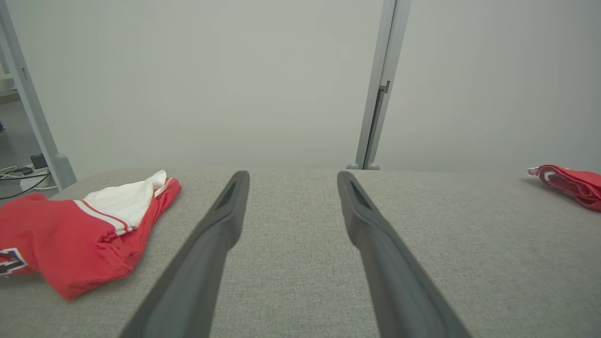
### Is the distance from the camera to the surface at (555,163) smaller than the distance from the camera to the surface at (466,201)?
no

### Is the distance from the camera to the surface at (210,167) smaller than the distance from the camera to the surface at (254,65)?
yes

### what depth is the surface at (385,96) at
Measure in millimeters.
~661 mm

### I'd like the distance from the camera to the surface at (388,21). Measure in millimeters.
~577 mm

